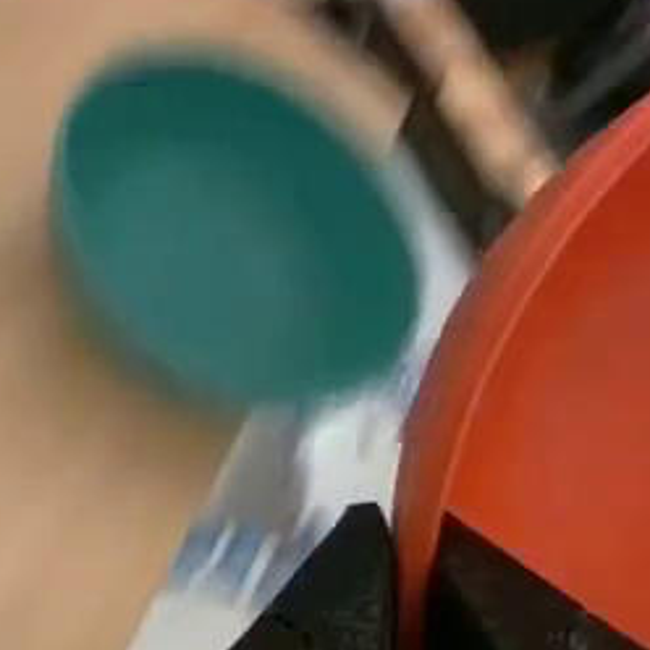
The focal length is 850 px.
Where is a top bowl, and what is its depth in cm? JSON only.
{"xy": [229, 231], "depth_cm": 37.6}
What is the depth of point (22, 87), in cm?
37.4
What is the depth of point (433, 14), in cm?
83.3
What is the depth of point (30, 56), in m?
0.382
